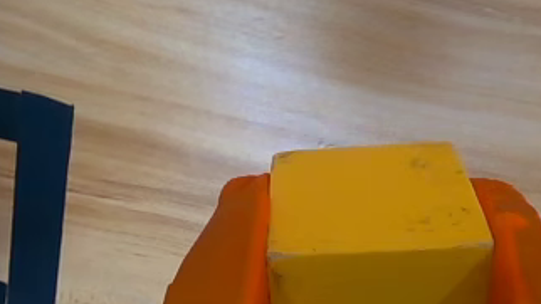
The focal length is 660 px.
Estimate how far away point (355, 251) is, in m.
0.113
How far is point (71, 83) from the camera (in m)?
0.238
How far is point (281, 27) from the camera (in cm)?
22.9
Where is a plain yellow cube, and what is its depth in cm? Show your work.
Position in the image: (380, 234)
Endpoints: (270, 261), (491, 249)
Size in the image = sqrt((491 - 270)**2 + (261 - 249)**2) = 221 px
True size ~ 3.9 cm
Distance = focal length * true size / size in the image = 660 * 3.9 / 221 = 11.6 cm
